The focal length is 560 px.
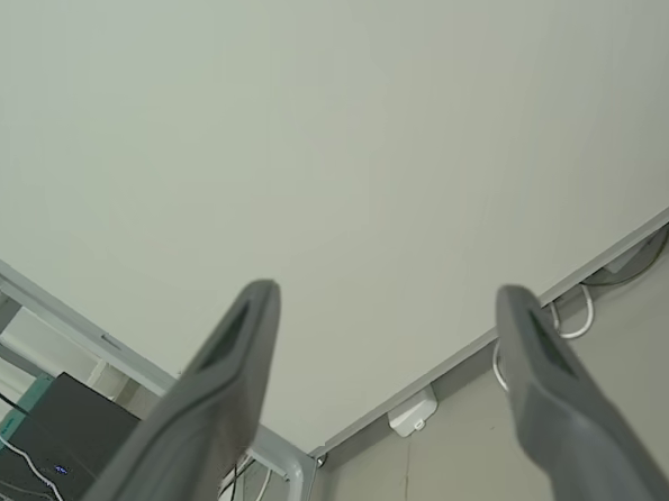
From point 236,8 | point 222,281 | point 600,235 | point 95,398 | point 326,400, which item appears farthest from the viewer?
point 95,398

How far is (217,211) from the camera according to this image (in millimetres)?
821

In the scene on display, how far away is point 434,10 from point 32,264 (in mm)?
719

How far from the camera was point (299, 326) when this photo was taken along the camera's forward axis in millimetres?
911

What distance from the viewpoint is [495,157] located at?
723mm

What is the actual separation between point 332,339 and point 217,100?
0.41m

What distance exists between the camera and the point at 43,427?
6.427ft

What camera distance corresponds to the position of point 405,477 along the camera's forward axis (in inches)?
36.30

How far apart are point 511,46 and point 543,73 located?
2.10 inches

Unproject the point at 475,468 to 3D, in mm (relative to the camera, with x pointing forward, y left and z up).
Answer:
(804, -210, -331)

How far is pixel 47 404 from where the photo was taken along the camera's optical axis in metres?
2.06

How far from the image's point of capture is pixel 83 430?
2117 millimetres

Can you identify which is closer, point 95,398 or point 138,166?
point 138,166

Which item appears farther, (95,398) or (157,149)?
(95,398)

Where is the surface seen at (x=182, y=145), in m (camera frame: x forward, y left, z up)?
(0.776, 0.204, 0.141)

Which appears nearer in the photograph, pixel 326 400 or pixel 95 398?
pixel 326 400

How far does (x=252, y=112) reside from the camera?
739mm

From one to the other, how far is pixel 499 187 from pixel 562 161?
8.9cm

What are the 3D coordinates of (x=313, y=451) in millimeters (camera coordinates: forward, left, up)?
(1070, 42, -392)

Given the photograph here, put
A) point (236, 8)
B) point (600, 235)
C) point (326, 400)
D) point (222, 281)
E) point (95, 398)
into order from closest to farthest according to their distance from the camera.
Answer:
point (236, 8)
point (600, 235)
point (222, 281)
point (326, 400)
point (95, 398)

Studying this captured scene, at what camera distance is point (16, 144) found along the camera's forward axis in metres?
0.81

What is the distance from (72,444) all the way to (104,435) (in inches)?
6.34

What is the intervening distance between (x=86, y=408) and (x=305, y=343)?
1639mm
